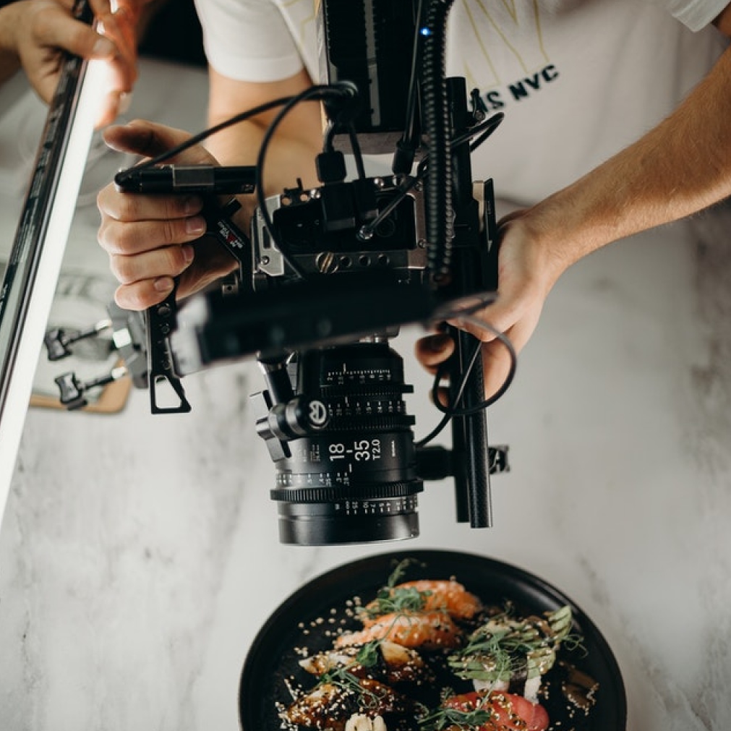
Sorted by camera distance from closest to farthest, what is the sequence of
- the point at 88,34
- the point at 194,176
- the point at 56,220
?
the point at 194,176 → the point at 56,220 → the point at 88,34

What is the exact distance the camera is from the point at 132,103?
1295mm

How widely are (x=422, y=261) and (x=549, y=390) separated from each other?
0.58 meters

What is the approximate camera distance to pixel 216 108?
105 centimetres

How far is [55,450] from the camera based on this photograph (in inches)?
41.2

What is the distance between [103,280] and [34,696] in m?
0.57

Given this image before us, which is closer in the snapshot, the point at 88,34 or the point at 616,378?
the point at 88,34

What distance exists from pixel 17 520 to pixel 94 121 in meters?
0.55

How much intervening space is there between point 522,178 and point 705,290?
12.5 inches

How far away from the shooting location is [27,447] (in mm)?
1048

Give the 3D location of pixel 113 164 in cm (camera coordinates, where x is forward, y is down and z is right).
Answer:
(121, -31, -39)

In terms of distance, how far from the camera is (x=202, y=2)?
3.33 feet

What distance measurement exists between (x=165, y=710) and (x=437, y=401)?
53 cm

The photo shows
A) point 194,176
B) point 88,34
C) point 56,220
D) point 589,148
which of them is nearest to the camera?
point 194,176

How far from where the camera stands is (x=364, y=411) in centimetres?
58

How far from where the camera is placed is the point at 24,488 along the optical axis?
1025 mm

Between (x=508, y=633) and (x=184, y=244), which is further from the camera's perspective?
(x=508, y=633)

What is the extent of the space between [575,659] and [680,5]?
0.65 meters

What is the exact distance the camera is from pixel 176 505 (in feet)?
3.36

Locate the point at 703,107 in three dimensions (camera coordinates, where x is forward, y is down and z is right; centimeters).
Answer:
(68, -23, 30)

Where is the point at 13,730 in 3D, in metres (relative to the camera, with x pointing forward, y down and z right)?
(0.90, 0.43, -0.41)

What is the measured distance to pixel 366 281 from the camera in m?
0.37

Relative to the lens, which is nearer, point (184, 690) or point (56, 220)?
point (56, 220)
